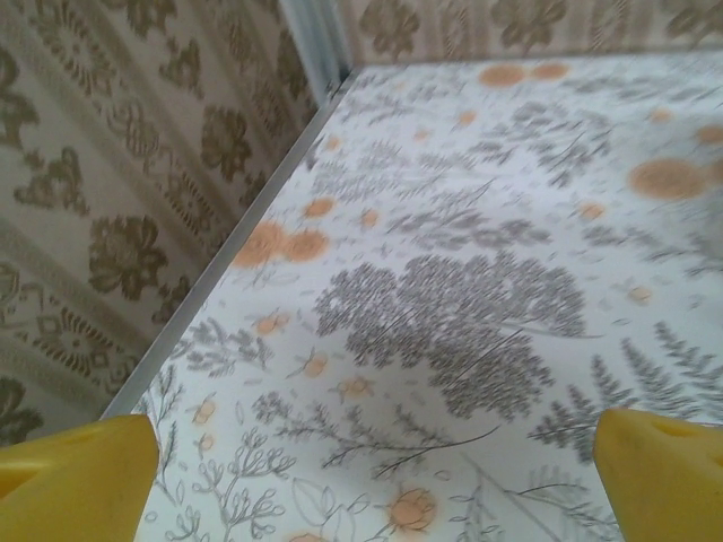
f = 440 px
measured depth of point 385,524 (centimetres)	19.3
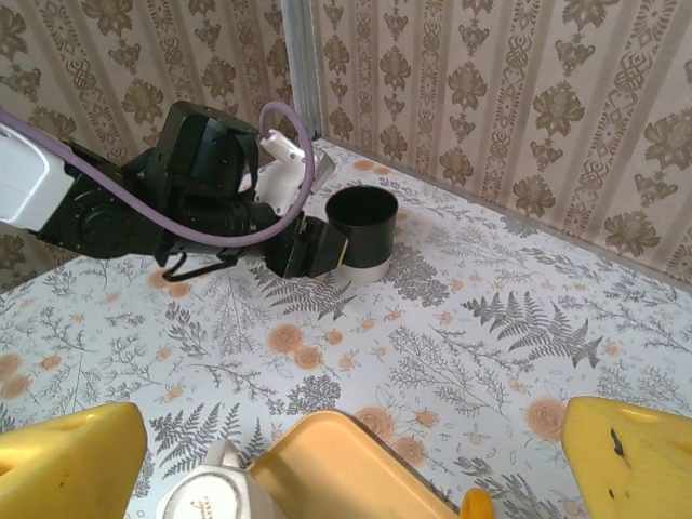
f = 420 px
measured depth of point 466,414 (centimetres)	41.3
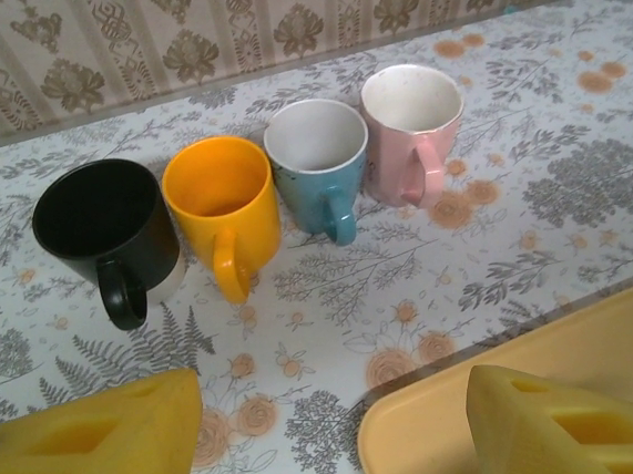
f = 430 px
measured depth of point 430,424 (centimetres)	30.7
